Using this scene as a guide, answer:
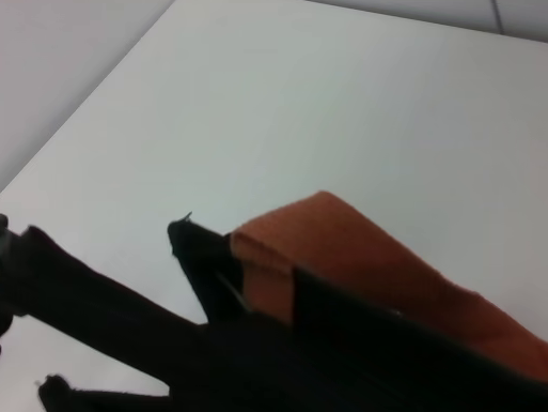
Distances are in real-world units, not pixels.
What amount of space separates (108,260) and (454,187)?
297mm

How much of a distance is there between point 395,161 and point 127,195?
0.838 feet

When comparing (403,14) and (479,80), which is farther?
(403,14)

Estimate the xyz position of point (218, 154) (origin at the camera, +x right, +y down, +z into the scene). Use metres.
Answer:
(-0.049, -0.046, 0.573)

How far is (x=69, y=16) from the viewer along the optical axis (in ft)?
2.31

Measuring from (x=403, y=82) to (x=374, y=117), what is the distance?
0.125 ft

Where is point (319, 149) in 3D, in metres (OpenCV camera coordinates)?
(0.037, -0.046, 0.520)

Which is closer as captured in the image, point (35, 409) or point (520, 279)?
point (520, 279)

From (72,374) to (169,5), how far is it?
0.45m

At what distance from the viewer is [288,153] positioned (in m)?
0.53

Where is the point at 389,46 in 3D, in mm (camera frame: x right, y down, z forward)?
(99, -136, 550)

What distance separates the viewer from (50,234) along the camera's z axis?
2.018 ft

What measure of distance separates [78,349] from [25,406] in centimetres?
5.7

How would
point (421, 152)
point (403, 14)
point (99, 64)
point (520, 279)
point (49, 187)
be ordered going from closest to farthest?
1. point (520, 279)
2. point (421, 152)
3. point (403, 14)
4. point (49, 187)
5. point (99, 64)

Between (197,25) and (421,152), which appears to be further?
(197,25)

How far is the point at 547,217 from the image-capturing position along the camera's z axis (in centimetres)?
40.1

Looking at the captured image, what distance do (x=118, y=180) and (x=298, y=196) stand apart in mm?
202

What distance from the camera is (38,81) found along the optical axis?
27.85 inches

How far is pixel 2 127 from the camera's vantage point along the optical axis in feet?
2.30

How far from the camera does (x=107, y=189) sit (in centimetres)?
61.5

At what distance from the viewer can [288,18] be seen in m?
0.64

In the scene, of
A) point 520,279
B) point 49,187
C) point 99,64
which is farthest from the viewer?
point 99,64

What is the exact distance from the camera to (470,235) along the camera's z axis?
41.8 centimetres
